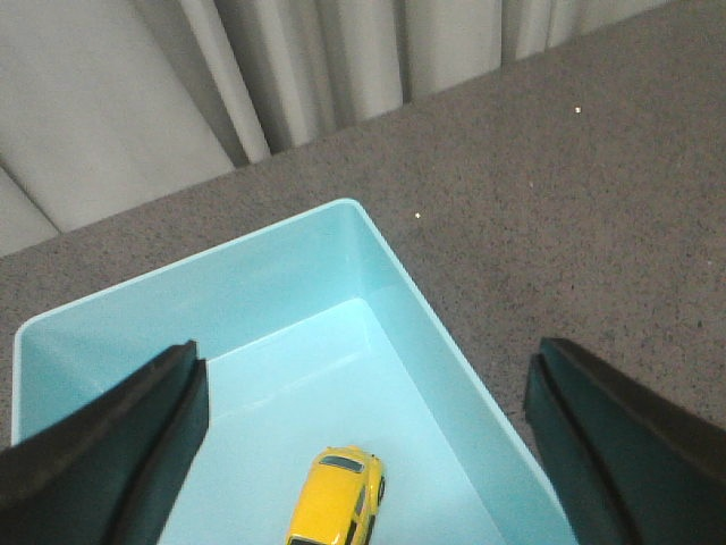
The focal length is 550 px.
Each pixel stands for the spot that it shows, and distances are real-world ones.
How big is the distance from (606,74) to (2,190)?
2.132 ft

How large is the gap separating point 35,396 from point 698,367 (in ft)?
1.403

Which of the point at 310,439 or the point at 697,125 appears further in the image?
the point at 697,125

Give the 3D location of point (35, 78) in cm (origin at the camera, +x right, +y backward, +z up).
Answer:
(-28.2, -48.2, 14.4)

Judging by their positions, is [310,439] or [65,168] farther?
[65,168]

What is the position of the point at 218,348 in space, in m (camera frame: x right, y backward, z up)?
(-0.113, -0.433, -0.078)

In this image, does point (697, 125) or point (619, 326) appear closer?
point (619, 326)

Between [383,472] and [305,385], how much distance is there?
0.297ft

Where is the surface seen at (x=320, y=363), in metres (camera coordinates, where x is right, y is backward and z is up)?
(-0.033, -0.424, -0.089)

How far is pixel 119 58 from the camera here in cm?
49.1

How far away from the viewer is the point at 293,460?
14.74 inches

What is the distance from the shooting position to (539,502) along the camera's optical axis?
0.261 metres

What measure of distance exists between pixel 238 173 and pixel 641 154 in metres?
0.414

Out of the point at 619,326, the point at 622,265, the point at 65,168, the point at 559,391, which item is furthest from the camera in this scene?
the point at 65,168

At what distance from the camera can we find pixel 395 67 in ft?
2.076

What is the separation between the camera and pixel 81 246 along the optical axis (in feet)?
1.839

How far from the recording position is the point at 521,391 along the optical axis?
1.273 feet

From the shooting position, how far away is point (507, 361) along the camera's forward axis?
406mm

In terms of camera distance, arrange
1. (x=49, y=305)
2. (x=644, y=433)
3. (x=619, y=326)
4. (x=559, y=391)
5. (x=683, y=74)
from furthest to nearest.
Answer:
(x=683, y=74), (x=49, y=305), (x=619, y=326), (x=559, y=391), (x=644, y=433)

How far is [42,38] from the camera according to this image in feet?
1.513

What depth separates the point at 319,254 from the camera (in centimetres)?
41.7

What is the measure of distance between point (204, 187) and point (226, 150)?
0.163ft

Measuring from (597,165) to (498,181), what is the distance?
9.6cm
